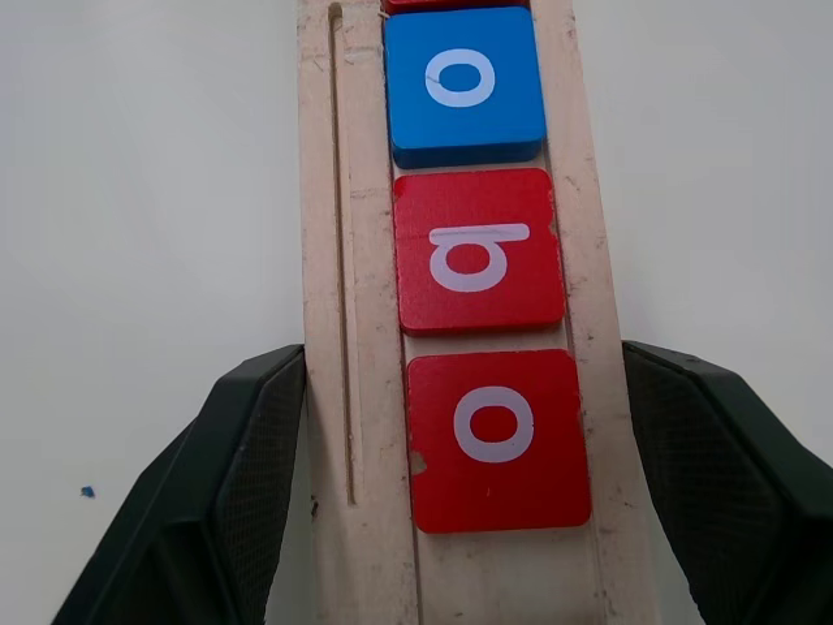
In reality, the red block at x=499, y=458 is 2.9 centimetres wide.
The distance from the camera to the red block at x=499, y=458 is 8.7 centimetres.
